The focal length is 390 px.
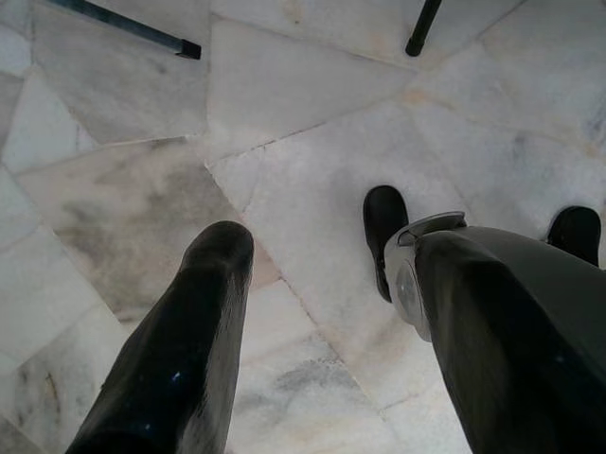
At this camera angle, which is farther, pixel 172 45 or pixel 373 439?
pixel 373 439

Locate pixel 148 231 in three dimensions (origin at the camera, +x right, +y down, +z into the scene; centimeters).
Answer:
(-27.8, 0.8, 67.1)

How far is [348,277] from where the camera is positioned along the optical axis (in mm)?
648

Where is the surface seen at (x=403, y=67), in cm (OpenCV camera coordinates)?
(14.9, -24.9, 60.4)

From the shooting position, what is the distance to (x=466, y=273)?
0.249 feet

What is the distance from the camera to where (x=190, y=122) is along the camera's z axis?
639 mm

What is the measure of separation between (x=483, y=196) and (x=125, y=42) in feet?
2.08

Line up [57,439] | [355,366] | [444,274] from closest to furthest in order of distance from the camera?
1. [444,274]
2. [355,366]
3. [57,439]

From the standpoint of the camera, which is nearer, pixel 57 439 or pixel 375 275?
pixel 375 275

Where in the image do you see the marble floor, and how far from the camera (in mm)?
[312, 113], 622 mm

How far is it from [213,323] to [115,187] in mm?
688

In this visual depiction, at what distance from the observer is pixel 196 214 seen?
659mm

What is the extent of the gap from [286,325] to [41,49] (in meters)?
0.62

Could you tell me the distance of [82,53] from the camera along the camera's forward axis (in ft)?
2.10

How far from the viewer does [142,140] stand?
0.65 metres

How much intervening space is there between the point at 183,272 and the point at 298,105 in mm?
586

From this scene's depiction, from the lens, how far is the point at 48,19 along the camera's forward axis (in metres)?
0.64

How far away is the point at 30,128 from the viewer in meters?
0.67
